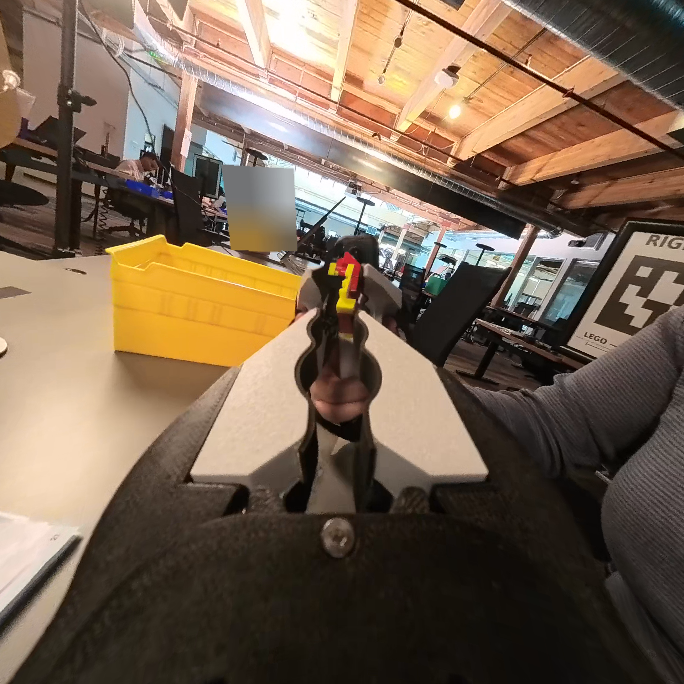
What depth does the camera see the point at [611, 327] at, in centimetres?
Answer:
62.1 cm
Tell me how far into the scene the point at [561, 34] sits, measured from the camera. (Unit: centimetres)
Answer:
186.7 cm
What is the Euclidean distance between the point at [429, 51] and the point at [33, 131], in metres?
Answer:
4.227 m
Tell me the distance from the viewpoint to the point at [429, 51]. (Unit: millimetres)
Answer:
3586 mm
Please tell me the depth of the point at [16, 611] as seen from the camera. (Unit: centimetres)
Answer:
11.3 cm
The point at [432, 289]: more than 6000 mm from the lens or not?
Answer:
No
